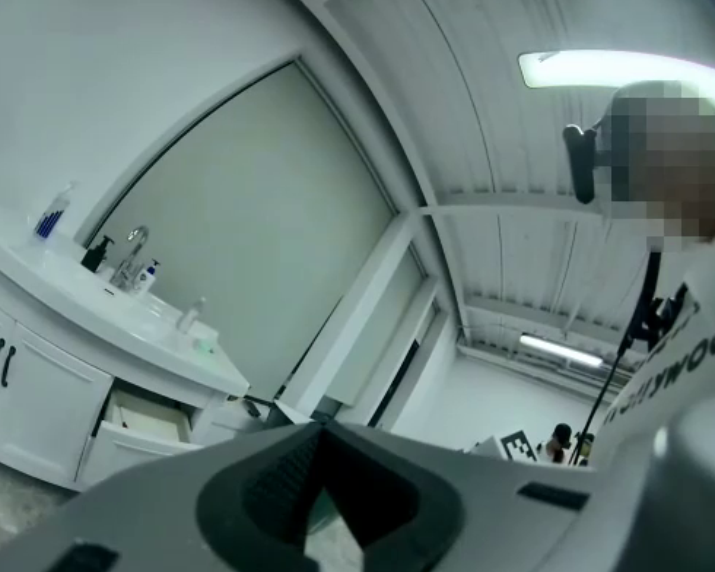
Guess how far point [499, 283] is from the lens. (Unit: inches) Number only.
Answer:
108
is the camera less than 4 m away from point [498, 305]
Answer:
Yes.
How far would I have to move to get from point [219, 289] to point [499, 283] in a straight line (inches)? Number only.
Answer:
123
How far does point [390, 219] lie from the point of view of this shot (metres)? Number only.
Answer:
2.21
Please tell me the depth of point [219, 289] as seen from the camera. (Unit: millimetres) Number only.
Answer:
1137
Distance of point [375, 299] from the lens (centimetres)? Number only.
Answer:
193
